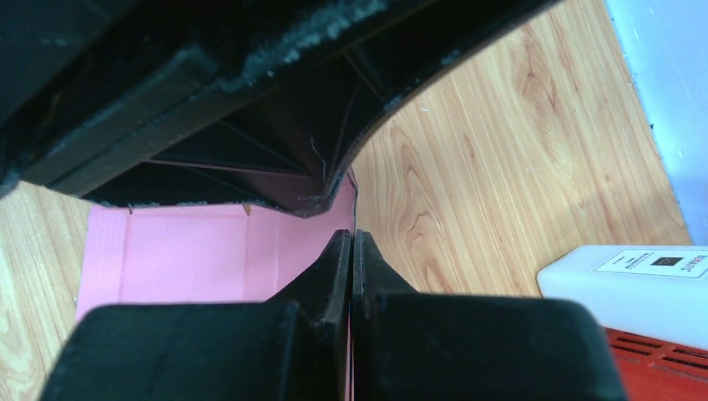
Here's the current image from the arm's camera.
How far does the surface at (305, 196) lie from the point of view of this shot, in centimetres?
Approximately 11.4 centimetres.
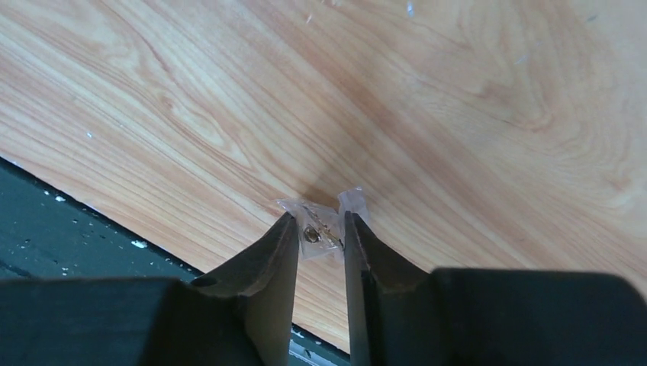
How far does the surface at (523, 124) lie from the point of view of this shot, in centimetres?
Approximately 13.1 centimetres.
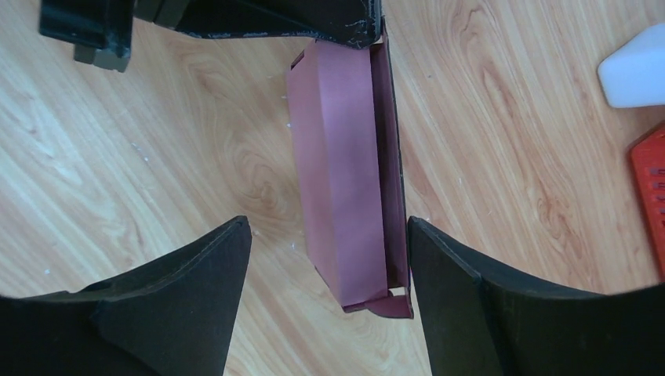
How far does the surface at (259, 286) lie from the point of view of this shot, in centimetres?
Approximately 22.8 centimetres.
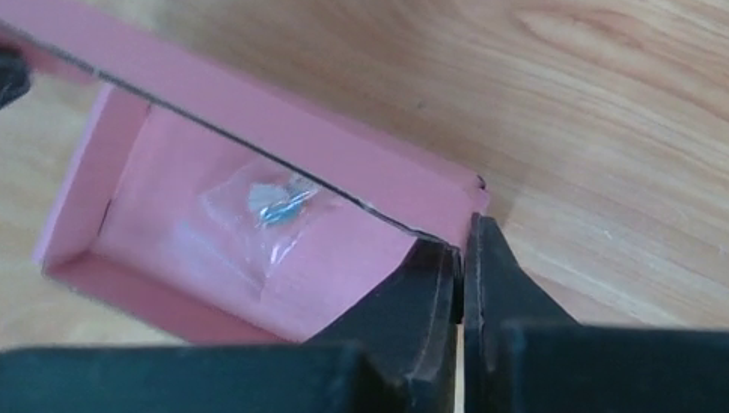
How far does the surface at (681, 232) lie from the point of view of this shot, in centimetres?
Approximately 22.4 centimetres.
